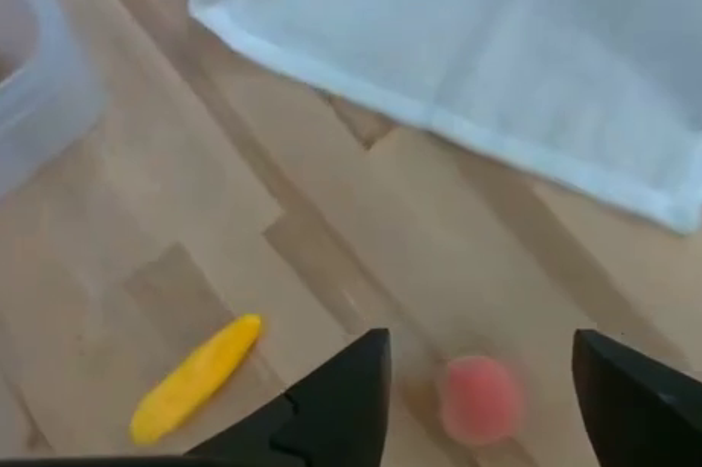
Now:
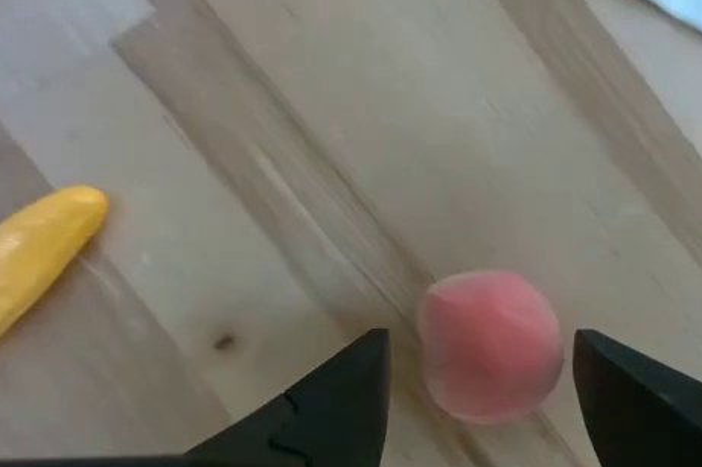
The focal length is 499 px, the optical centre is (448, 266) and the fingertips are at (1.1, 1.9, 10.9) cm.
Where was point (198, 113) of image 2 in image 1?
[310, 269]
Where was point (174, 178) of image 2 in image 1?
[298, 306]
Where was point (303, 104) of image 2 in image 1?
[368, 259]
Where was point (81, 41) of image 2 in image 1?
[247, 232]
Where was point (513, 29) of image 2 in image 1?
[491, 210]
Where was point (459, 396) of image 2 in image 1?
[462, 428]
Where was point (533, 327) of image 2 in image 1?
[506, 389]
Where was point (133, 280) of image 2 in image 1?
[274, 366]
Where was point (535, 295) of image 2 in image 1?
[505, 373]
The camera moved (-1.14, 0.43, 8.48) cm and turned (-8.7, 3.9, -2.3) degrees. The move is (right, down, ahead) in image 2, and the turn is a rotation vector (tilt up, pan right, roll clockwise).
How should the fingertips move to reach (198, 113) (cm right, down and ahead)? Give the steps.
Same point in image 1: (310, 269)
Lens distortion: small
With the camera's turn undone = (310, 269) rotated by (8.7, -3.9, 2.3) degrees = (272, 185)
Disparity in x = 272 - 198 = 74 px
Pixels from centre = 272 - 448 = -176 px
Depth = (focal length × move right - pixels from centre × move ahead) / disparity = (499 × (-1.14) - (-176) × 8.48) / 74 = (-568.86 - (-1492.48)) / 74 = 923.62 / 74 = 12.5 cm
Right of the camera = (x - centre x) × depth / focal length = (198 - 448) × 12.5 / 499 = -6.3 cm
Down from the camera = (y - centre y) × depth / focal length = (113 - 266) × 12.5 / 499 = -3.8 cm
From the fingertips = (right, down, depth) - fingertips = (-6.3, -3.8, 12.5) - (1.1, 1.9, 10.9) = (-7.4, -5.7, 1.6) cm
Between the fingers? no
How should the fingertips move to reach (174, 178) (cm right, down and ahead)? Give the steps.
Same point in image 1: (298, 306)
Lens distortion: small
With the camera's turn undone = (298, 306) rotated by (8.7, -3.9, 2.3) degrees = (260, 223)
Disparity in x = 260 - 174 = 86 px
Pixels from centre = 260 - 448 = -188 px
Depth = (focal length × move right - pixels from centre × move ahead) / disparity = (499 × (-1.14) - (-188) × 8.48) / 86 = (-568.86 - (-1594.24)) / 86 = 1025.38 / 86 = 11.9 cm
Right of the camera = (x - centre x) × depth / focal length = (174 - 448) × 11.9 / 499 = -6.5 cm
Down from the camera = (y - centre y) × depth / focal length = (178 - 266) × 11.9 / 499 = -2.1 cm
From the fingertips = (right, down, depth) - fingertips = (-6.5, -2.1, 11.9) - (1.1, 1.9, 10.9) = (-7.6, -4.0, 1.0) cm
Between the fingers? no
